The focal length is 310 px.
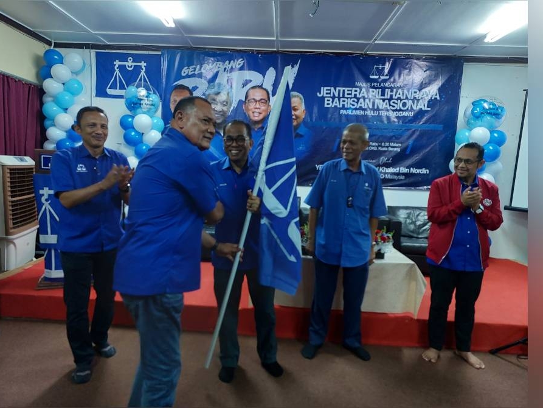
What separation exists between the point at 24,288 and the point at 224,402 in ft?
3.84

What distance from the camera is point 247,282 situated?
1476 millimetres

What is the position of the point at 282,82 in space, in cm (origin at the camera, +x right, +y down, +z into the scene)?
(5, -56, 143)

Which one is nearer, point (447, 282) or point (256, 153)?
point (256, 153)

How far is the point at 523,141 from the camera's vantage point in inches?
63.2

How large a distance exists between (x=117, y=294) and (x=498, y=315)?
6.79ft

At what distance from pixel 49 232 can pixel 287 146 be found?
1.19 metres

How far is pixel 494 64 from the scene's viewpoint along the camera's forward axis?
1.57 m

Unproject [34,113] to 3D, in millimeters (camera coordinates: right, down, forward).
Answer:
(-1185, -451, 1507)

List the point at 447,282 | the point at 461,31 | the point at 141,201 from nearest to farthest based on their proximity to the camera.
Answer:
the point at 141,201, the point at 461,31, the point at 447,282

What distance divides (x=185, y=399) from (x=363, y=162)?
1412 mm

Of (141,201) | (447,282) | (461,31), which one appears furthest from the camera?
(447,282)

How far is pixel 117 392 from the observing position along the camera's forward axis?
1440 mm

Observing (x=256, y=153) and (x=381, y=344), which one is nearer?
(x=256, y=153)

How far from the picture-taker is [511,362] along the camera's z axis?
178cm

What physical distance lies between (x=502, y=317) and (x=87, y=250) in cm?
225

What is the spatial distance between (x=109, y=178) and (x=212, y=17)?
88 cm

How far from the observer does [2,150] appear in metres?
1.51

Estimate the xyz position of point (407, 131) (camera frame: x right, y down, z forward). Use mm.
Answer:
(673, -359, 1578)

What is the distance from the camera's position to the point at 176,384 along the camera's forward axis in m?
1.43

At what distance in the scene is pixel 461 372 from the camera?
172 cm

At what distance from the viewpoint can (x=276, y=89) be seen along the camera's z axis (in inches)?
57.0

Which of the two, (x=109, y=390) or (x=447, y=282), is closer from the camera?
(x=109, y=390)
